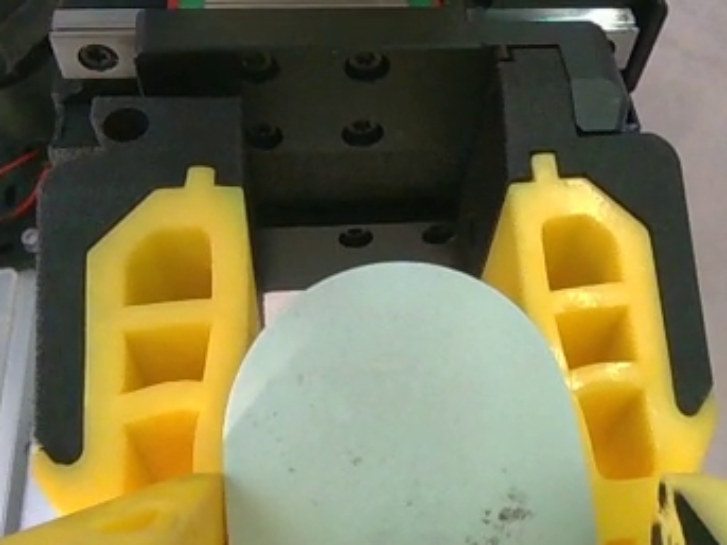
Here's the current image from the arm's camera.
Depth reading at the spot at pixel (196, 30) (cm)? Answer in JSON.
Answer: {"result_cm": 12.2}
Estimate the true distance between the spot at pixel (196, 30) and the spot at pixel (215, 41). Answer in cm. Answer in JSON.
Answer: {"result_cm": 0.4}
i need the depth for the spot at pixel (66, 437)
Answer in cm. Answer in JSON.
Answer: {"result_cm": 10.2}
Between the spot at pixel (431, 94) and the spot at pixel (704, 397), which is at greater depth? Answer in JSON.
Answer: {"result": "spot at pixel (431, 94)"}
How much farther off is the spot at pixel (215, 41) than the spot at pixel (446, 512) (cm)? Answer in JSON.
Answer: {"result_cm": 2.8}
